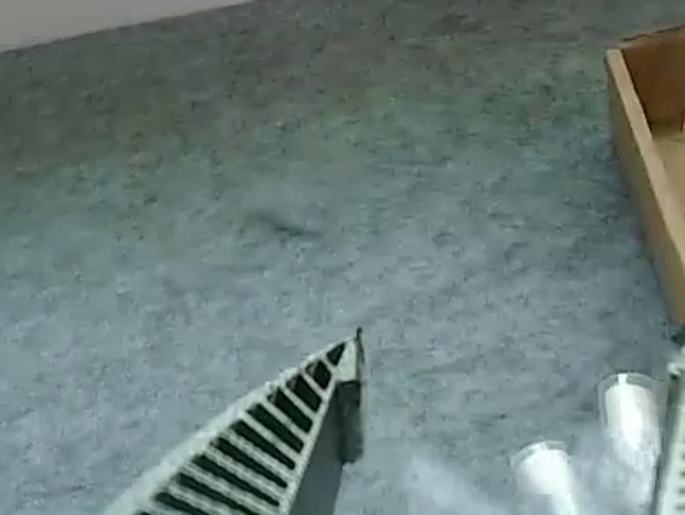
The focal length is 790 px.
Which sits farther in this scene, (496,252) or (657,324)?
(496,252)

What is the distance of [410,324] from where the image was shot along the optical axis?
0.279 m

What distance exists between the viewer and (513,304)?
27.3cm

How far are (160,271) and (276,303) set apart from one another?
2.26 inches

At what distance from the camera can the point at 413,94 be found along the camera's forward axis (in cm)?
36.4

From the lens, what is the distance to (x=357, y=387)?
0.125 m

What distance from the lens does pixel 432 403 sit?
0.256 metres

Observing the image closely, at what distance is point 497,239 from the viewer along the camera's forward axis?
0.964ft

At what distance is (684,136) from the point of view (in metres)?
0.301

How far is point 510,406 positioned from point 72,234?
0.212 m

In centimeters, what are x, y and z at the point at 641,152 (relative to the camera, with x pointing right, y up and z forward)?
(9.8, 3.4, 25.4)

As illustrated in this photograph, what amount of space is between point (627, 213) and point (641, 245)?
0.016 meters

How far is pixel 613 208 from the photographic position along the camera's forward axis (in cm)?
29.0

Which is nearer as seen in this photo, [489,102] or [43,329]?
[43,329]

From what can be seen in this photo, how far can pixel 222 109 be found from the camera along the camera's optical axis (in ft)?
1.285

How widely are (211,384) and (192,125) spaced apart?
0.503ft

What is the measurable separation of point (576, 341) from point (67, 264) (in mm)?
214

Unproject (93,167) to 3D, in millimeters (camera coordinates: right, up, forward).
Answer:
(-119, 43, 386)

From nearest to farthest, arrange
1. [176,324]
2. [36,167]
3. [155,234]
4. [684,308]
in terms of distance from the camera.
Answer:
[684,308]
[176,324]
[155,234]
[36,167]

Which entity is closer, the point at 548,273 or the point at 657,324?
the point at 657,324

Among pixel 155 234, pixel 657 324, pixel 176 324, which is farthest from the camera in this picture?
pixel 155 234

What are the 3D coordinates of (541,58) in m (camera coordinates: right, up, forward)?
(0.091, 0.091, 0.358)

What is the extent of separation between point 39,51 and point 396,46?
0.220 metres
